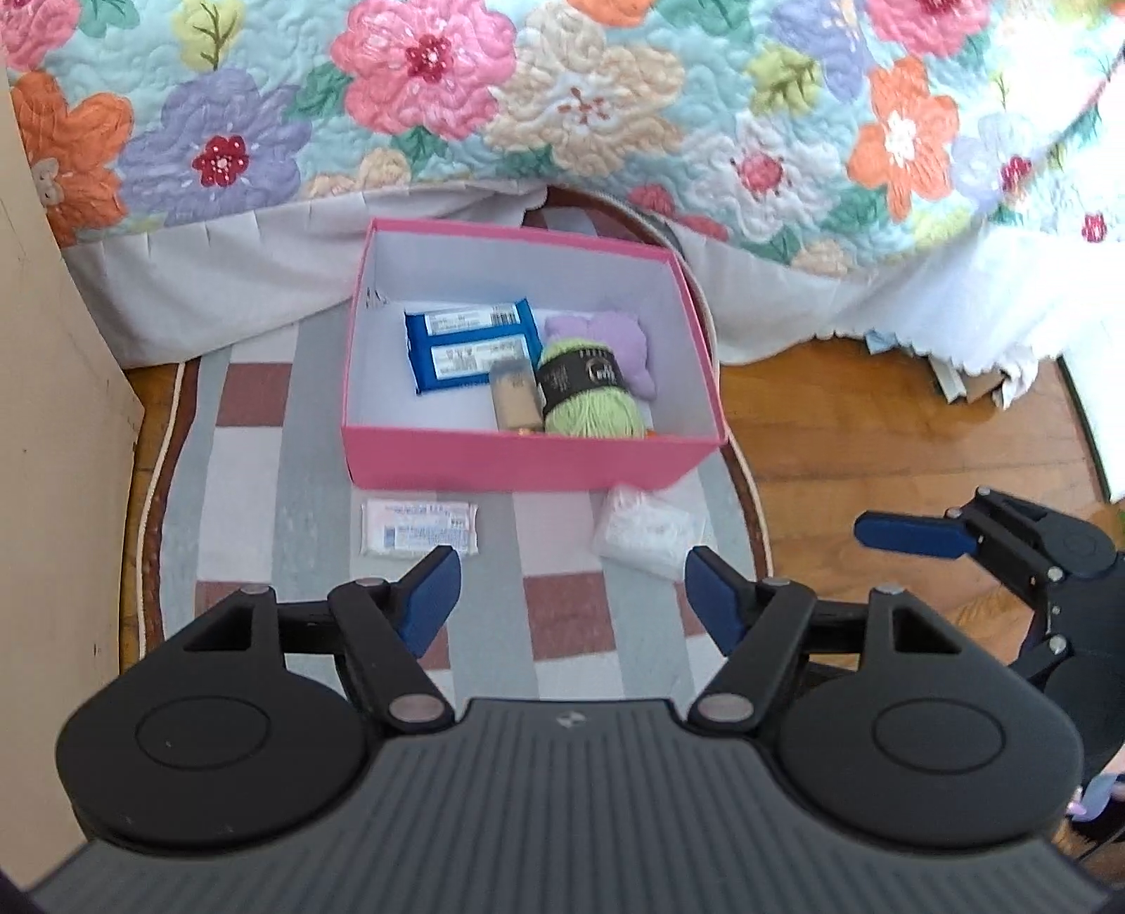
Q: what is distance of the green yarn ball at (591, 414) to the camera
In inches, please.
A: 16.2 in
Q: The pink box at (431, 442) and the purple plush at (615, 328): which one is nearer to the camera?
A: the pink box
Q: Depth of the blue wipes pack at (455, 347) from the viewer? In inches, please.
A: 18.3 in
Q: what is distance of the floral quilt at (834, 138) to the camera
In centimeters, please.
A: 33.4 cm
